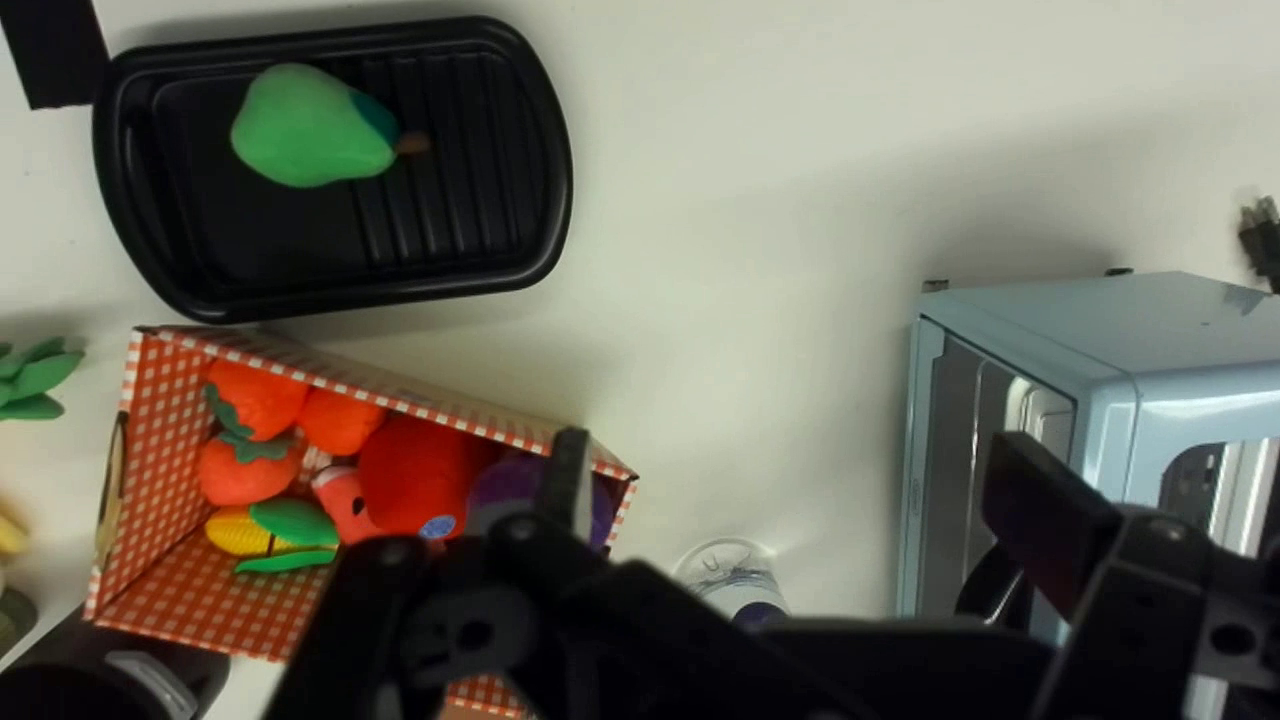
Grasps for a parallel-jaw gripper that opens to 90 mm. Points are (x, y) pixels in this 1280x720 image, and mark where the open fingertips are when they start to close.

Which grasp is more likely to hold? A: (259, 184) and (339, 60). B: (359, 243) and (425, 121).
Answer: A

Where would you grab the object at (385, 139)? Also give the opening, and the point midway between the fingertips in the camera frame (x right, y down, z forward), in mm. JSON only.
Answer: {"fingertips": [[266, 185], [333, 62]], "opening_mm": 76, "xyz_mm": [-185, -128, 394]}

